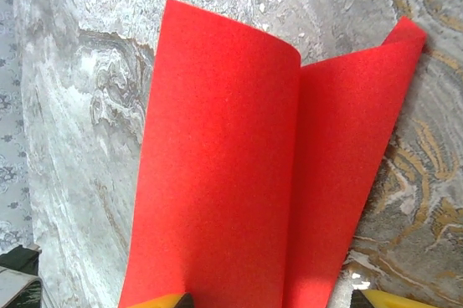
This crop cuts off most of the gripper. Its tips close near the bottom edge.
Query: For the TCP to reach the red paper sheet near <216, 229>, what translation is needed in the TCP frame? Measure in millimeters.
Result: Left: 15 millimetres, then up: 24 millimetres, then forward: 4 millimetres
